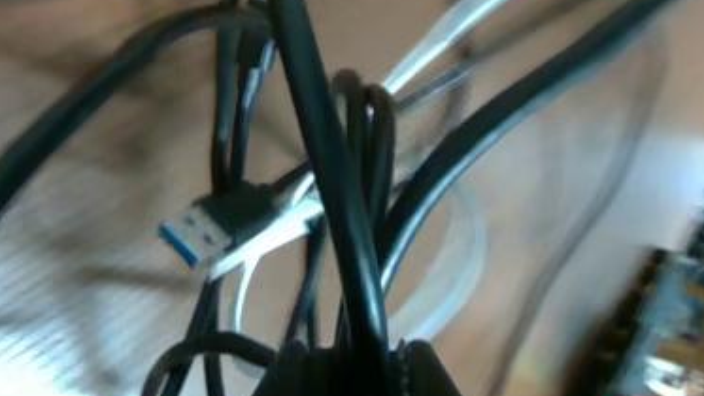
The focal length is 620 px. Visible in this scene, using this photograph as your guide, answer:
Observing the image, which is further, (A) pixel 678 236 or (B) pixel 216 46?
(A) pixel 678 236

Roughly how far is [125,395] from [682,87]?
58.2 centimetres

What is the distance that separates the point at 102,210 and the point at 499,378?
29.0cm

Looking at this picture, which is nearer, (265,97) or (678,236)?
(265,97)

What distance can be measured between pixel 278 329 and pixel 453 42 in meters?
0.158

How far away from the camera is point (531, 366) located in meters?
0.423

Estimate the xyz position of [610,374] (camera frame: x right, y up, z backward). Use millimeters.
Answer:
(209, -142, -499)

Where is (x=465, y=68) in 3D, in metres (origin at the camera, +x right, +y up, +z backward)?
(0.057, 0.065, -0.304)

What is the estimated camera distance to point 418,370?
0.270ft

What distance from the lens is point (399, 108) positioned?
10.69 inches

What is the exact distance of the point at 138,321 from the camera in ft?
0.638

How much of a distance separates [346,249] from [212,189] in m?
0.129

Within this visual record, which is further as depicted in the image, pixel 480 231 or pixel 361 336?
pixel 480 231

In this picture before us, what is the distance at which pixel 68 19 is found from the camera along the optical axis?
161 mm

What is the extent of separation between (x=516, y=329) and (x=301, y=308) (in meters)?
0.201

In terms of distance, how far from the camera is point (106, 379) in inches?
7.48

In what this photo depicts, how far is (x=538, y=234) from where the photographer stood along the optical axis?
40.0 centimetres

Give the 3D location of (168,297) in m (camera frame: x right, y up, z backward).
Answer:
(-0.059, -0.032, -0.201)

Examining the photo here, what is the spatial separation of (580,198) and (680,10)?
242mm

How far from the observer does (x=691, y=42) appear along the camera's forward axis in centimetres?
58.7

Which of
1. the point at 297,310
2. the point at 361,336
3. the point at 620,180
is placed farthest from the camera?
the point at 620,180

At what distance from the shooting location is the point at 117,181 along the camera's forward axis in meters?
0.181

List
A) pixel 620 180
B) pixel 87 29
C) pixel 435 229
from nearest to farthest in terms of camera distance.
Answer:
pixel 87 29, pixel 435 229, pixel 620 180
